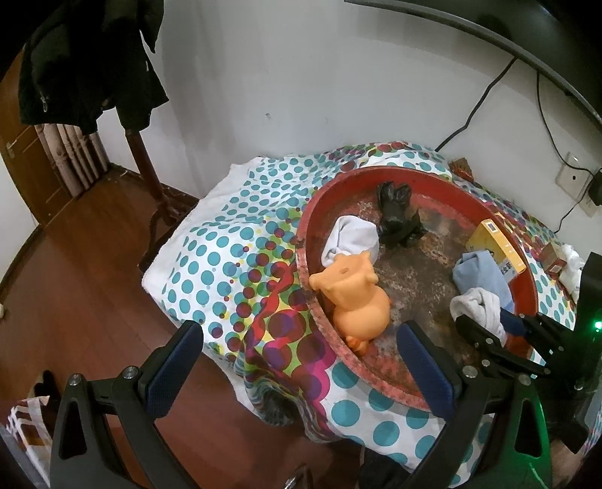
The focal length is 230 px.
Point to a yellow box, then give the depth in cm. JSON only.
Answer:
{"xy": [497, 245], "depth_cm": 20.9}

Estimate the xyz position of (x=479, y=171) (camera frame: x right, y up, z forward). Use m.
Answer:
(0.389, 0.182, 0.368)

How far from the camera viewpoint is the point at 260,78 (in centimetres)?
47.5

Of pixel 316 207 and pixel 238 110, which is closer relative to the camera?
pixel 316 207

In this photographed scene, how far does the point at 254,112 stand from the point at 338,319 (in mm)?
627

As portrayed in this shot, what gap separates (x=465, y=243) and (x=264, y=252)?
323 mm

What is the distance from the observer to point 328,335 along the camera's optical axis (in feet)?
0.533

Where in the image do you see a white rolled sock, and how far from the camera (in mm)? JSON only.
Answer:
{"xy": [354, 237], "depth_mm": 211}

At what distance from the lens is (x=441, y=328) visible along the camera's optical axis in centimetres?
20.0

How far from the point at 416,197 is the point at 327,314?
25.5 cm

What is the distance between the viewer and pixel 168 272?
398 mm

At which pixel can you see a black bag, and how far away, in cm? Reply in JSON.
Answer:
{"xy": [395, 214], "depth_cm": 24.8}

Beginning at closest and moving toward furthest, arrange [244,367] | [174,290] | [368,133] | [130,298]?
[244,367] → [174,290] → [368,133] → [130,298]

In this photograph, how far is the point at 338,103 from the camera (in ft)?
1.451

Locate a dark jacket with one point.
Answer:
(87,64)

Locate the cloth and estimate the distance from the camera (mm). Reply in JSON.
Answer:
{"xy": [233, 263], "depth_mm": 379}

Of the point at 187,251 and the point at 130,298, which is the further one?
the point at 130,298

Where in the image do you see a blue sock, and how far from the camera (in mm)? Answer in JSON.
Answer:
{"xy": [478, 275], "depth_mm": 199}

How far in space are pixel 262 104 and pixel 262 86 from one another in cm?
5.7

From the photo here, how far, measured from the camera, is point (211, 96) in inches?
22.98

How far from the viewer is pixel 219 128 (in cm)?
67.3

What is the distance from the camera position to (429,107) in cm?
34.3

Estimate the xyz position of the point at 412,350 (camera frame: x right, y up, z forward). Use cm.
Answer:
(4.9, -4.2, 8.7)
